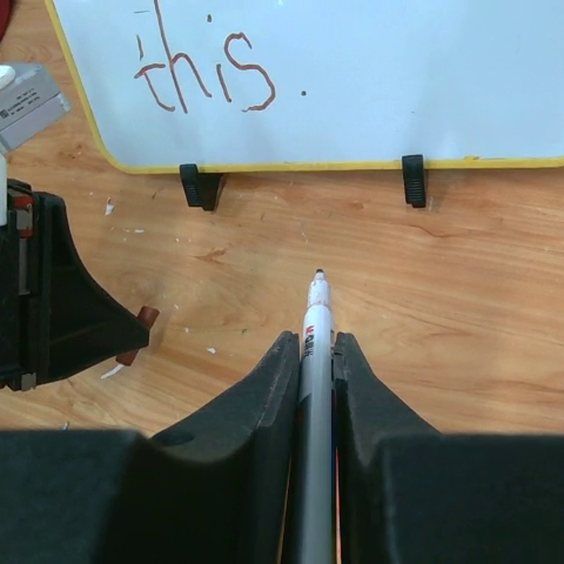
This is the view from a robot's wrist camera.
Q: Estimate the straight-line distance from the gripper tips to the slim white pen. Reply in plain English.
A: I estimate 47 millimetres.
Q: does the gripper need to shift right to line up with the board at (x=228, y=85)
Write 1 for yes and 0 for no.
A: 0
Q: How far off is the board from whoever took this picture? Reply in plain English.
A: I'd estimate 326 millimetres.
